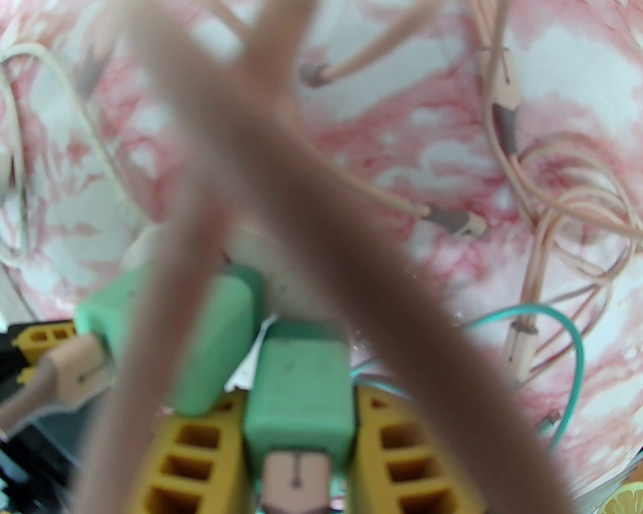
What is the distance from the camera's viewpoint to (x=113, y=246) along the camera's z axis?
15.2cm

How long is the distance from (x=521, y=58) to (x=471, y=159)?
5.0 cm

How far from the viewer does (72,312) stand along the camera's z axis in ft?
0.58

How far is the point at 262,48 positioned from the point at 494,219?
111 mm

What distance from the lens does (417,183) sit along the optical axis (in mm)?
117

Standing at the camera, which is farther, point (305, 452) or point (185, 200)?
point (185, 200)

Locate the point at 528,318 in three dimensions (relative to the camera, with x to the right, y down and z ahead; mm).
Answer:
(85, 28, 101)

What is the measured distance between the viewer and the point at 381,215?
0.409 ft

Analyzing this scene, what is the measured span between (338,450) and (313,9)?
0.457 ft

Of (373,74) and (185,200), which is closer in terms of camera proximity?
(373,74)

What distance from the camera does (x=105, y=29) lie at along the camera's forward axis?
11.5 centimetres

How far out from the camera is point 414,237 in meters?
0.12

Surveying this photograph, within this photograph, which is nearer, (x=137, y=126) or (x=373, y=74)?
(x=373, y=74)

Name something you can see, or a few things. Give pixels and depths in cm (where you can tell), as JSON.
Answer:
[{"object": "loose pink cables", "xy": [326, 210]}, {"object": "pink connector", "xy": [294, 474], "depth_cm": 5.5}, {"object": "green plug", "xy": [301, 362], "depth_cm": 8.5}]

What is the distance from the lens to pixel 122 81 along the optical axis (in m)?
0.12

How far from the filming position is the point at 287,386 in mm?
75

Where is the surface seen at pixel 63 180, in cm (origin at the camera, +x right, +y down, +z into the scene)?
(-13.3, -3.5, 14.6)

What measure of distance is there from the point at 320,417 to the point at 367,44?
11.8cm
